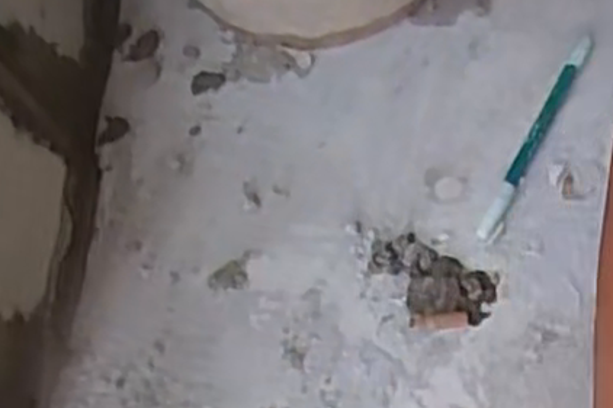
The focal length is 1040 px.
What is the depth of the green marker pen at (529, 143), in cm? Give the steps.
Edges: (586, 36), (481, 245)
Real size across the view ≈ 14.2 cm
Size in pixels = √((586 − 481)² + (245 − 36)²) = 234 px
Distance = focal length × real size / size in pixels = 1040 × 14.2 / 234 = 63.1 cm
